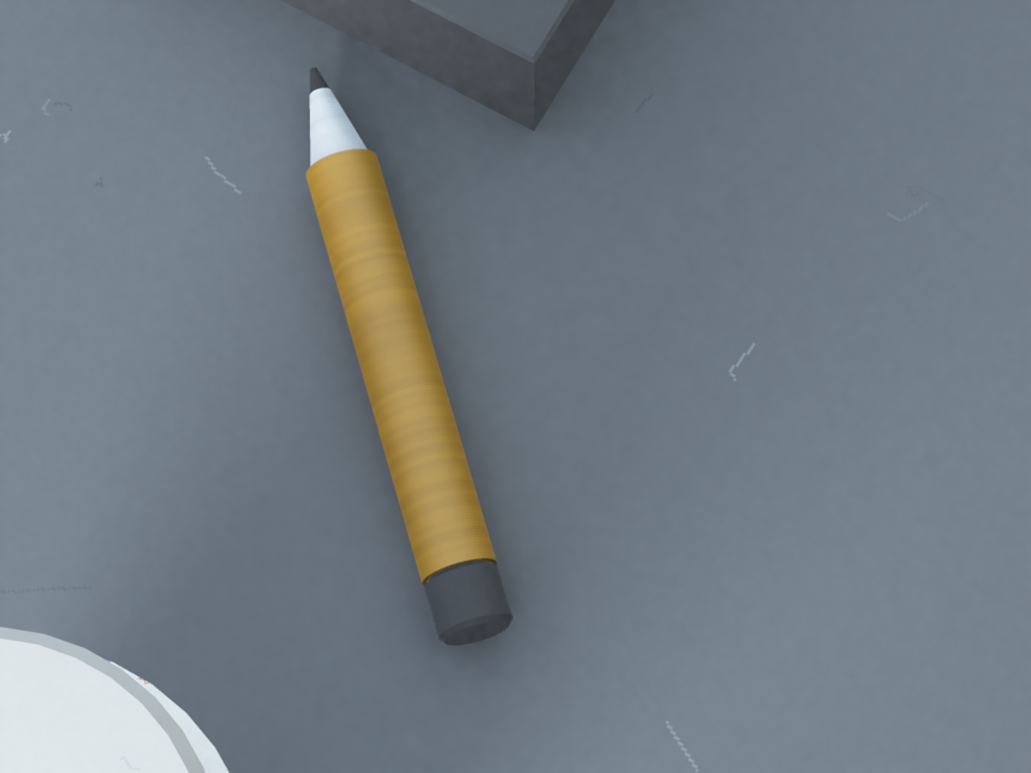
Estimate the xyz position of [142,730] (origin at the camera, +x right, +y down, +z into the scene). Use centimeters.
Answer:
(-4.8, 4.5, 38.1)

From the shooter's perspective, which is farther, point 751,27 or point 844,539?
point 751,27

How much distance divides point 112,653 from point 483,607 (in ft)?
0.229

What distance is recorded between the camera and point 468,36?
548 mm

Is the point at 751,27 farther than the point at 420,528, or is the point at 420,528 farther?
the point at 751,27

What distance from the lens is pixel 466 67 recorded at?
1.841ft

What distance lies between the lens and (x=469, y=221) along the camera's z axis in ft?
1.856

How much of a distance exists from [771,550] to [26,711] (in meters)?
0.196

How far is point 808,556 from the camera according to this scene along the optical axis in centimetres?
54.3

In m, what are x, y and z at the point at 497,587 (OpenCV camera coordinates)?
(-0.003, 0.036, 0.530)

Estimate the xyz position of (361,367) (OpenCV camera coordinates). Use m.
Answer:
(-0.029, -0.004, 0.547)

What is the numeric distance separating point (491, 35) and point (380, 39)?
0.116 ft

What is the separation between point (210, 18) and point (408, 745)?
152 millimetres

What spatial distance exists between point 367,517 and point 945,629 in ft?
0.356

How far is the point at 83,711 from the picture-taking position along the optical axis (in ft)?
1.254

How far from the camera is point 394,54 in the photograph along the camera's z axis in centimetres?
57.4

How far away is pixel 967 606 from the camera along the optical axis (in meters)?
0.540

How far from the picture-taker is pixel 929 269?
22.13 inches

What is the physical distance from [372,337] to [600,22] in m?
0.083

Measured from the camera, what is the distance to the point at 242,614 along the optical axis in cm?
54.0
